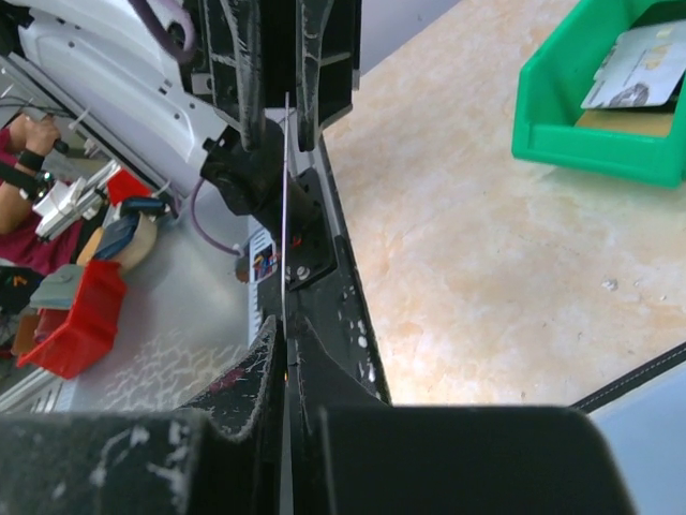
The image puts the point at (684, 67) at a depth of 12.9 in.
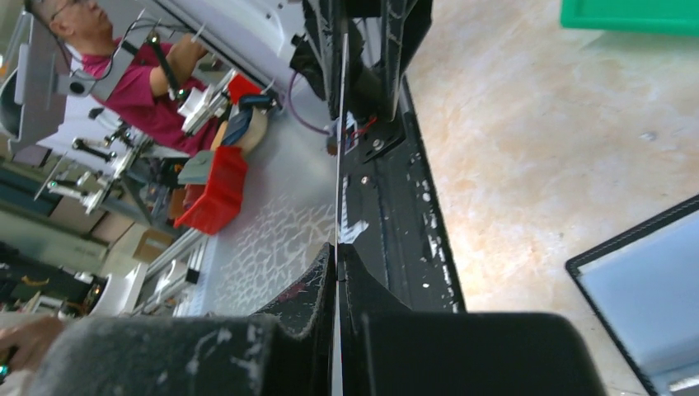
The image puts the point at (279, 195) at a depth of 23.8 in.
